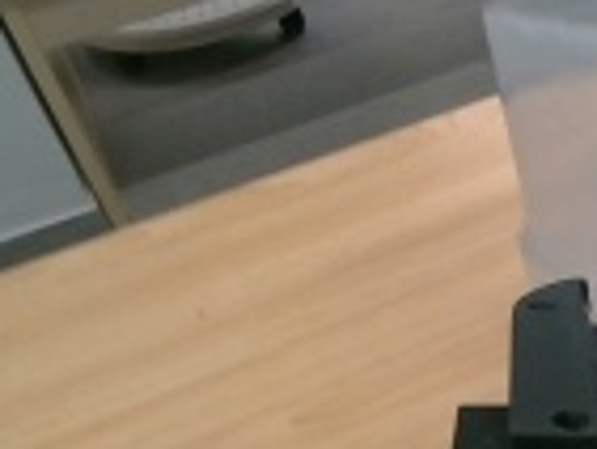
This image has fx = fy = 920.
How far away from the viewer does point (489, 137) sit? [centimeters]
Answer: I'd estimate 51.8 centimeters.
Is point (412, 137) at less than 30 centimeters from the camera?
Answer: no
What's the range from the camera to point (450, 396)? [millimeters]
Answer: The camera is 374 millimeters from point (450, 396).
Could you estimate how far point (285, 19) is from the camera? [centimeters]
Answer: I'd estimate 207.9 centimeters.
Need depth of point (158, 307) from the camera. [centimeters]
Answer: I'd say 47.1 centimeters.
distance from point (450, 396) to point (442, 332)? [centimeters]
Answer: Around 3.9 centimeters, point to point.
